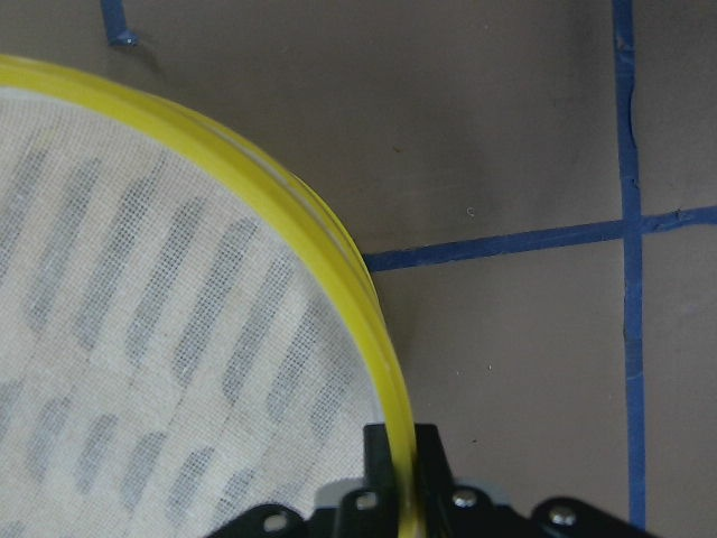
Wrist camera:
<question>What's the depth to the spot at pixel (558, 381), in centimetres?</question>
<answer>28.8 centimetres</answer>
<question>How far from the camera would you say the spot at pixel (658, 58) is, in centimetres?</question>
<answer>25.8 centimetres</answer>
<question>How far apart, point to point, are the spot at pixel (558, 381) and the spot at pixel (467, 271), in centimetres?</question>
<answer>8.2 centimetres</answer>
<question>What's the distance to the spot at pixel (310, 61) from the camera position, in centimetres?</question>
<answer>25.2 centimetres</answer>
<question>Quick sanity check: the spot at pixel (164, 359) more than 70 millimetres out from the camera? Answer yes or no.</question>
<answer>yes</answer>
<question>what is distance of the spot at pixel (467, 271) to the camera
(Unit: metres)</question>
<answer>0.274 metres</answer>
